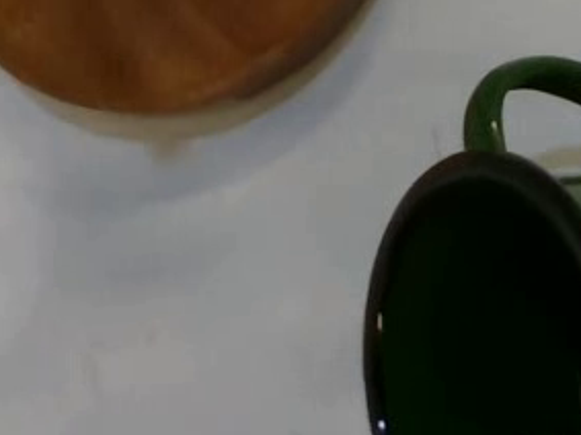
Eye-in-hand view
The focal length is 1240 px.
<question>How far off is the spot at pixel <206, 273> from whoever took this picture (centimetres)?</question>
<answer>36.2</answer>
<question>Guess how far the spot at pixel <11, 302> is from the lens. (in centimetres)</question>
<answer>38.7</answer>
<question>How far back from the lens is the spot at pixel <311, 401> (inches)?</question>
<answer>13.6</answer>
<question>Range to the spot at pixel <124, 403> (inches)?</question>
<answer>14.5</answer>
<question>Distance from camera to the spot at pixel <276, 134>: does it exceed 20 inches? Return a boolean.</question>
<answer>False</answer>
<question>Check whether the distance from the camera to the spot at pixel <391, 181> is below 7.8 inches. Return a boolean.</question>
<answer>False</answer>
